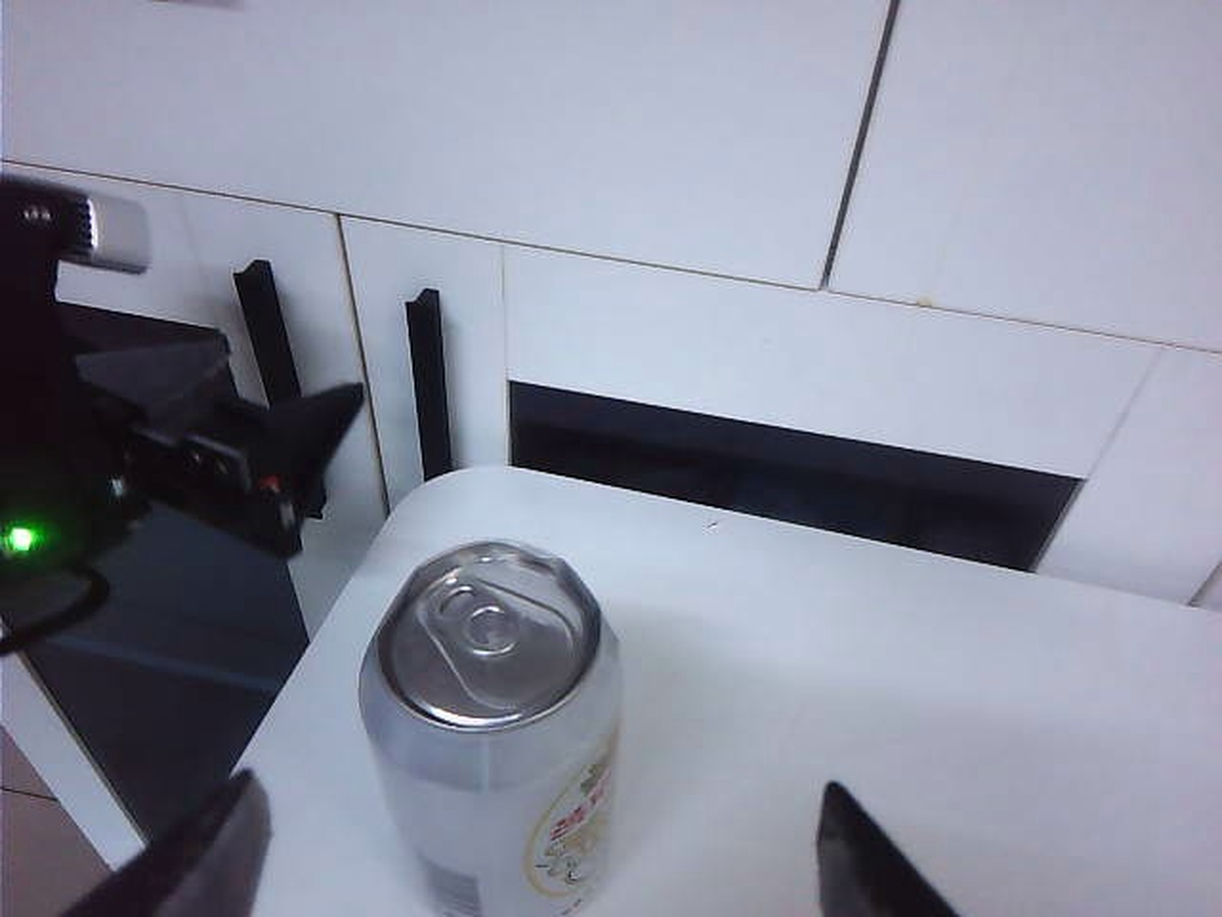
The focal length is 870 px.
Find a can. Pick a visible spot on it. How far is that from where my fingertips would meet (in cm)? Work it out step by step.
Where the fingertips would meet: pixel (540, 794), depth ≈ 9.6 cm
Can: pixel (489, 669), depth ≈ 19.6 cm
Forward = object depth - fingertip depth = 19.6 - 9.6 = 10.0 cm
Right of the fingertips ≈ -2.1 cm
Down from the fingertips ≈ 1.1 cm
Distance = sqrt(forward^2 + right^2 + down^2) = sqrt(10.0^2 + (-2.1)^2 + 1.1^2) = 10.3 cm
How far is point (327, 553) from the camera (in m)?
0.513
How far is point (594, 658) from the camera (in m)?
0.200
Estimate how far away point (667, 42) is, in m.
0.291
